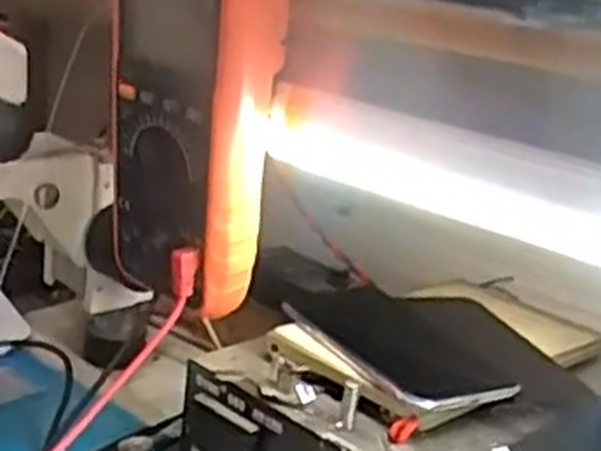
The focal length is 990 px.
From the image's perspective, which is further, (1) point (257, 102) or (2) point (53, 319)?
(2) point (53, 319)

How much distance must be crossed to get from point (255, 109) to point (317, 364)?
0.143m

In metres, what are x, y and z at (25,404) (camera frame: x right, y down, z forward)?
(-0.180, 0.117, 0.636)

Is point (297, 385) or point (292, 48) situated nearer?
point (292, 48)

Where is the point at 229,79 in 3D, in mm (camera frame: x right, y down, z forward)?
(-32, -66, 449)

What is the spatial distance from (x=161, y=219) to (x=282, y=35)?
107mm

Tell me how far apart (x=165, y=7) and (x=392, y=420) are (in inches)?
9.28

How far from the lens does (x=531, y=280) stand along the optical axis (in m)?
0.765

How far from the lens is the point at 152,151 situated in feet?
1.634

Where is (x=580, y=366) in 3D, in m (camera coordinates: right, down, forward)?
(0.169, 0.086, 0.615)

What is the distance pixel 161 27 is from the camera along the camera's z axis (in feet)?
1.599

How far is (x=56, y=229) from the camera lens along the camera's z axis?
1.953 feet

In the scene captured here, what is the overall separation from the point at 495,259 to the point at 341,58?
0.332m

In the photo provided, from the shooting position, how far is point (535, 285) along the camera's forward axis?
30.15 inches

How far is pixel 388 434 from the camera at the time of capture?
1.644 feet

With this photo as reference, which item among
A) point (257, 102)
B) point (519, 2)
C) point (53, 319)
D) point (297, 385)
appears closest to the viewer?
point (519, 2)

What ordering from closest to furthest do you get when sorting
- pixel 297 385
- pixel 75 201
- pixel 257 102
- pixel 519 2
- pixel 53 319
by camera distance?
1. pixel 519 2
2. pixel 257 102
3. pixel 297 385
4. pixel 75 201
5. pixel 53 319

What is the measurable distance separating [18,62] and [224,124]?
0.146m

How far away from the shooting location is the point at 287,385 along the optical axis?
528mm

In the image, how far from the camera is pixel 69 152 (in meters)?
0.598

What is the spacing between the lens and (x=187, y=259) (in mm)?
488

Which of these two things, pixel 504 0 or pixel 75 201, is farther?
pixel 75 201

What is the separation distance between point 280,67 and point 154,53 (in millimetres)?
69
